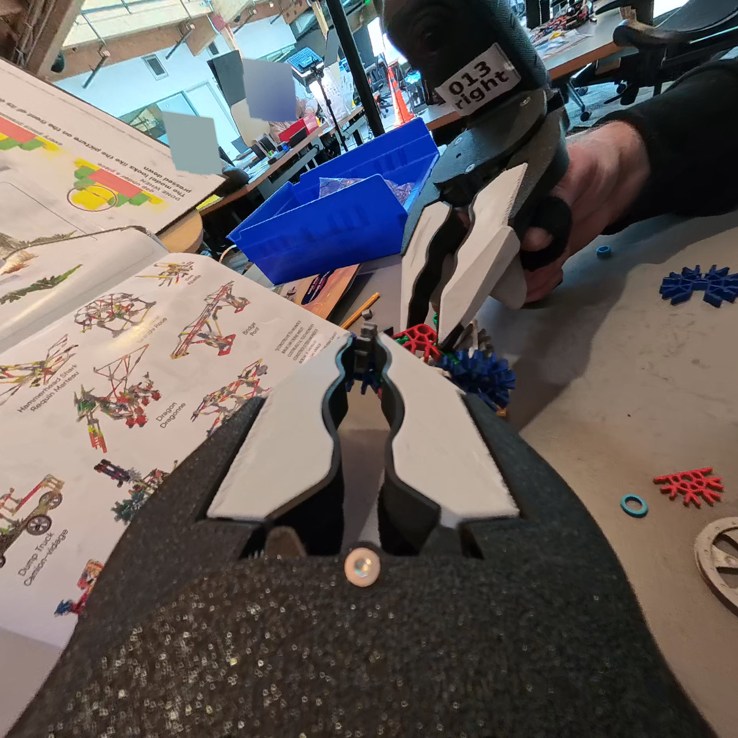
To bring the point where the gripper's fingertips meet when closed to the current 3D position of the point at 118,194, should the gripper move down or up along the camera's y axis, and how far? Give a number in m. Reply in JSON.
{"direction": "up", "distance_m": 0.122}

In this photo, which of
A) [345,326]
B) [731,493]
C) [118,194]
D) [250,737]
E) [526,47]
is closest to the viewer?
[250,737]

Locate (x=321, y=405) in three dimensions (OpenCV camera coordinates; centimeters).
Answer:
(-1.4, 1.1, 9.1)

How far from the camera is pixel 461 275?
0.504ft

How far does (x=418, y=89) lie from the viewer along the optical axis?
14.098 feet

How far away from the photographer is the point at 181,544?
0.190 feet

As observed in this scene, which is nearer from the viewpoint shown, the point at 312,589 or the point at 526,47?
the point at 312,589

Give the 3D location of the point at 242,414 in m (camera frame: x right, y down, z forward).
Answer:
(-0.036, 0.013, 0.088)

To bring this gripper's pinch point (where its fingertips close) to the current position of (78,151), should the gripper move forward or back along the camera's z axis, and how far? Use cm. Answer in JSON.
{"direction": "forward", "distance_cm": 9.8}

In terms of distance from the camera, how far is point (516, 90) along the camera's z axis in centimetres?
18.1

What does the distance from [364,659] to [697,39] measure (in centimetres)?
57.7

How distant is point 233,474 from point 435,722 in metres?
0.06

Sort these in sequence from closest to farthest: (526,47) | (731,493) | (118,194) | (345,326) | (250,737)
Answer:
(250,737)
(731,493)
(526,47)
(118,194)
(345,326)

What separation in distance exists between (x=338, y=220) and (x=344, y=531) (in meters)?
0.36

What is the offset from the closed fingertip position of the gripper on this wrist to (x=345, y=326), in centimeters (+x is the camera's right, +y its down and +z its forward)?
(-2.7, -3.3, 20.2)

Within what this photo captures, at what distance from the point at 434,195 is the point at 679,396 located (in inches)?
7.27

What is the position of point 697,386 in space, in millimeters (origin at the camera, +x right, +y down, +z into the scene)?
(179, 10, 169)

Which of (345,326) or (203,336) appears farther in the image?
(345,326)

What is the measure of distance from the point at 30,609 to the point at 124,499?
0.154 feet

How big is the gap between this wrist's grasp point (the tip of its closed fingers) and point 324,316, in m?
0.21

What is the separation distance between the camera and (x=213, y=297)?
0.18m

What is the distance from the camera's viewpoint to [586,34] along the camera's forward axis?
1184 mm

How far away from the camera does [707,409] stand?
16.0 centimetres

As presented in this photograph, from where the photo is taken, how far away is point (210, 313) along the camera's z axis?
176 millimetres

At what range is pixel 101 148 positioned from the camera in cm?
25.8

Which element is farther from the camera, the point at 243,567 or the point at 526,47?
the point at 526,47

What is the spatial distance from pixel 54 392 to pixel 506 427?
18.7 centimetres
